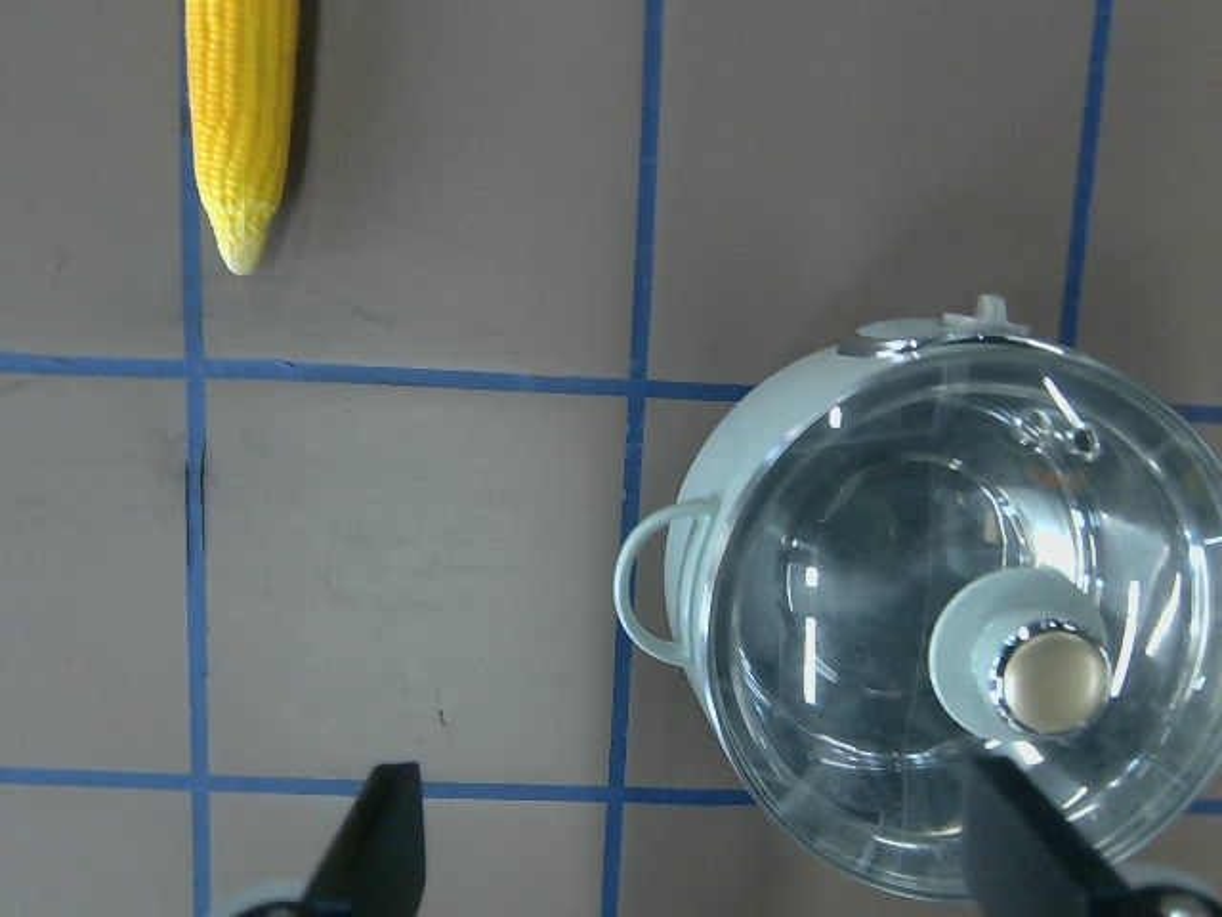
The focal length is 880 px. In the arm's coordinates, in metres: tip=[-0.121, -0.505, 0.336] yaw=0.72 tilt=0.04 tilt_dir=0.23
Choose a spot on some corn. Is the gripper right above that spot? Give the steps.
Corn: pixel (239, 39)
Where the gripper would land: (628, 533)
Offset right in the picture: about -0.179 m
Offset up in the picture: about 0.227 m
Picture right, in the arm's axes = (cos(yaw), sin(yaw)) = (cos(0.72), sin(0.72)) = (0.752, 0.659)
Picture up, in the arm's axes = (-sin(yaw), cos(yaw)) = (-0.659, 0.752)
Move = offset right * picture right + offset up * picture up = -0.179 * (0.752, 0.659) + 0.227 * (-0.659, 0.752) = (-0.284, 0.053) m
Goal = tip + move = (-0.121, -0.505) + (-0.284, 0.053) = (-0.405, -0.452) m
Distance to move = sqrt((-0.284)^2 + 0.053^2) = 0.289 m
Lined up (within 0.02 m)? 0.289 >= 0.02, so no
